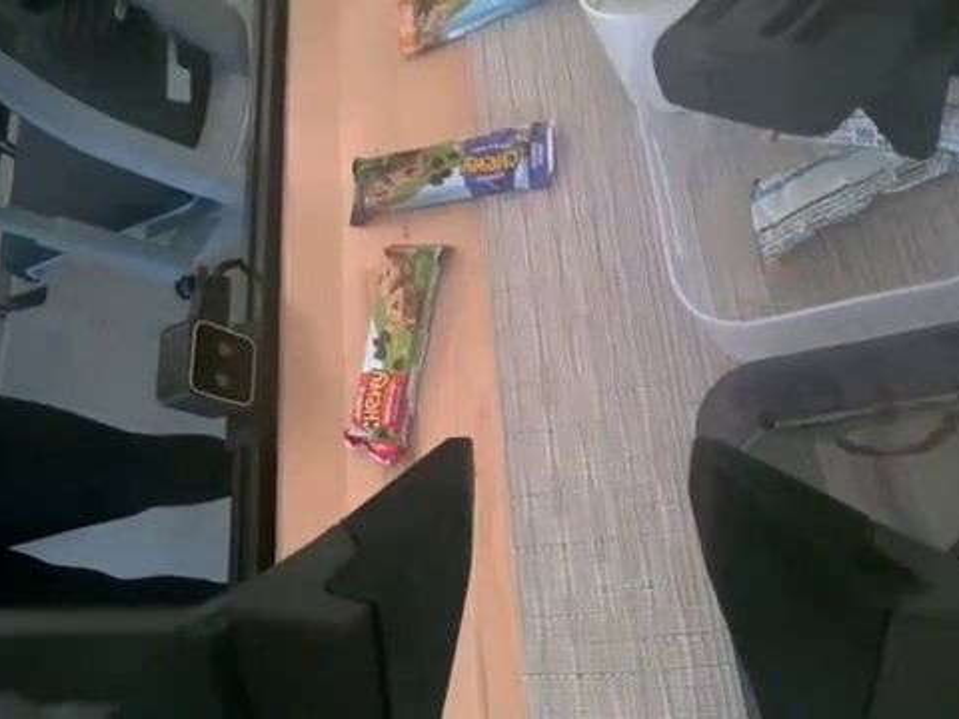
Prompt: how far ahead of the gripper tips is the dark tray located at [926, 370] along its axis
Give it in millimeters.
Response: around 115 mm

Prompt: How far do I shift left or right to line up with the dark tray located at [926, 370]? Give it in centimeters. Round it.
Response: 13 cm to the right

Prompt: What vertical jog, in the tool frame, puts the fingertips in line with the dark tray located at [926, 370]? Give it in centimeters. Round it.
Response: 3 cm down

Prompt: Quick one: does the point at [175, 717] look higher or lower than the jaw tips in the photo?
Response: lower

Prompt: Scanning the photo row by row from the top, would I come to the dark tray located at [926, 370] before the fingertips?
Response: yes

